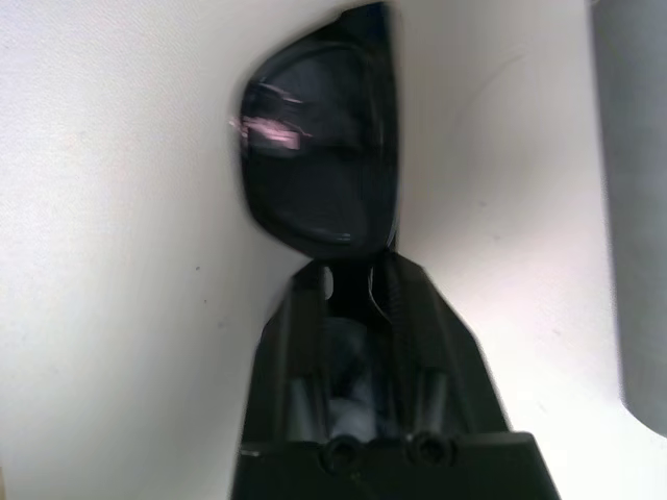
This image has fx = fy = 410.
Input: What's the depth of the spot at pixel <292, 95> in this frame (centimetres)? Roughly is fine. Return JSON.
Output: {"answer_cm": 11}
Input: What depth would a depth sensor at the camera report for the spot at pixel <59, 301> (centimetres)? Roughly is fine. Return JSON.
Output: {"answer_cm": 13}
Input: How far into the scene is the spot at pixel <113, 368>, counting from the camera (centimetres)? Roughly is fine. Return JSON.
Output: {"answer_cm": 13}
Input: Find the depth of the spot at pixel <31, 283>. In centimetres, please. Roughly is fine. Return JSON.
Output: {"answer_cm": 12}
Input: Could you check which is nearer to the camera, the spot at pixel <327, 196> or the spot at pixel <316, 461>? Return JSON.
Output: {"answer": "spot at pixel <316, 461>"}
